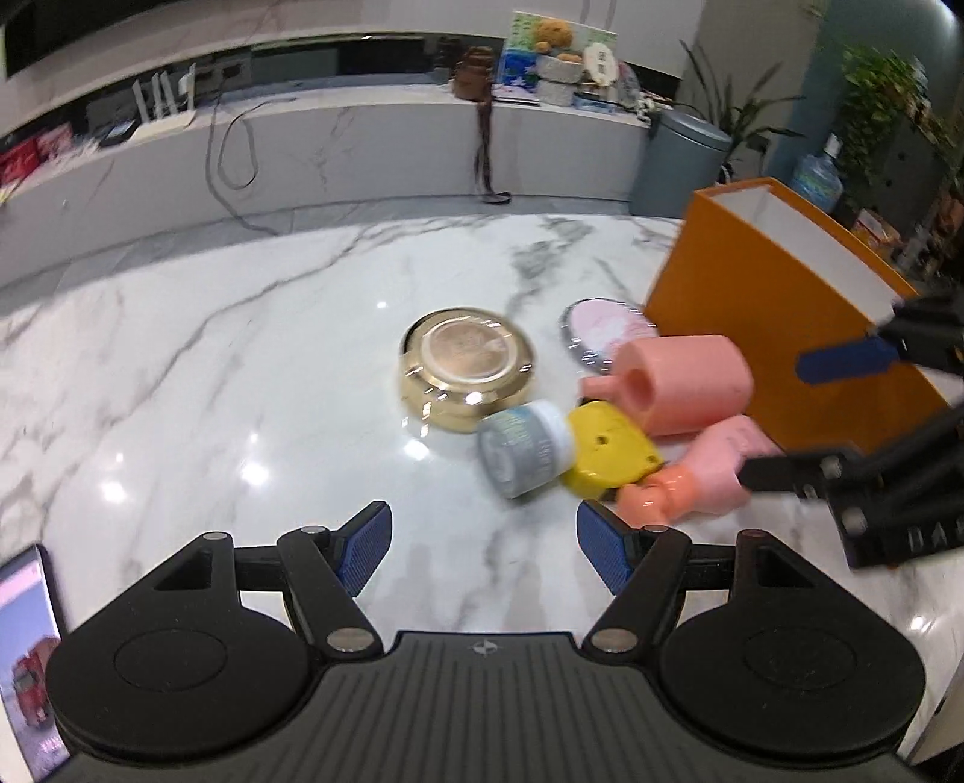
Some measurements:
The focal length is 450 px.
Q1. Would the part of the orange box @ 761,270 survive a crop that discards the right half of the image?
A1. no

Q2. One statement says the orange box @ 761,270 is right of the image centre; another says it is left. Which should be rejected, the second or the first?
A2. the second

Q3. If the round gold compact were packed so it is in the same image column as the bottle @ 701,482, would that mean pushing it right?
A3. yes

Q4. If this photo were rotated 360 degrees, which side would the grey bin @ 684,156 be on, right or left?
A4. right

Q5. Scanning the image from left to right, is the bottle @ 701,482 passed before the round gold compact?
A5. no

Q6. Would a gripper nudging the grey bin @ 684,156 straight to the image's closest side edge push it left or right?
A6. right

